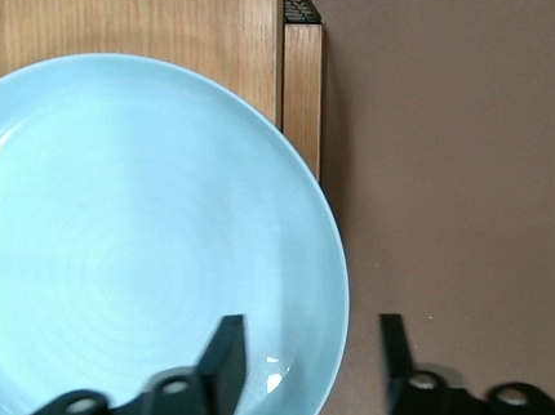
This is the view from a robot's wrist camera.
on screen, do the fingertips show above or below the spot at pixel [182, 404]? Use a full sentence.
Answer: The fingertips appear above the spot at pixel [182, 404] in the photo.
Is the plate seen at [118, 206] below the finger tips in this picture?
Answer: No.
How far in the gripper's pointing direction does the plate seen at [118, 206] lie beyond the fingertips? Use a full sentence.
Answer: For the fingertips to be even with the plate seen at [118, 206], the arm must advance 0.047 meters.
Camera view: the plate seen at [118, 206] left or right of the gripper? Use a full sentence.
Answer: With respect to the fingers, the plate seen at [118, 206] is located on the left.
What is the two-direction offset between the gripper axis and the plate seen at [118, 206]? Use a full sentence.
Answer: The alignment correction needed for the plate seen at [118, 206] in the gripper's own frame is 0.082 meters left and 0.034 meters up.
